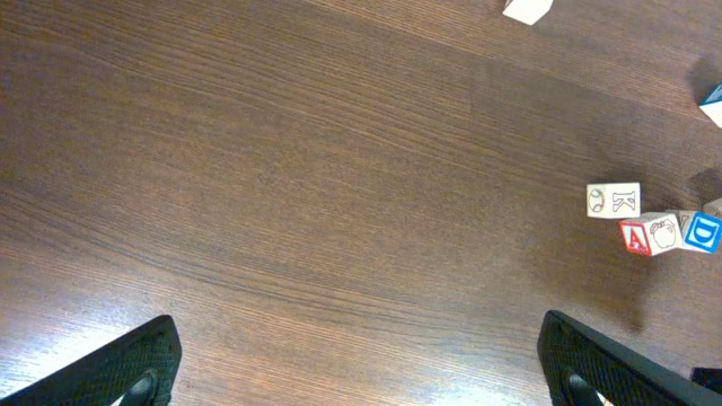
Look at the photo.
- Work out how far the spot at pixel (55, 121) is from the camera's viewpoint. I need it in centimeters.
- ~31.5 cm
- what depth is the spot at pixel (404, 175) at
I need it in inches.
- ~13.2 in
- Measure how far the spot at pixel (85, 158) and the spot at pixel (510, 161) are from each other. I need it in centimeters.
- ~38.1 cm
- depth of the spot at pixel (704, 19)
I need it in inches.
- ~13.7 in
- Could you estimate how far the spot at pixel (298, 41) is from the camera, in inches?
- ~12.9 in
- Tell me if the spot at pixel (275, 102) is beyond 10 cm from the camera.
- yes
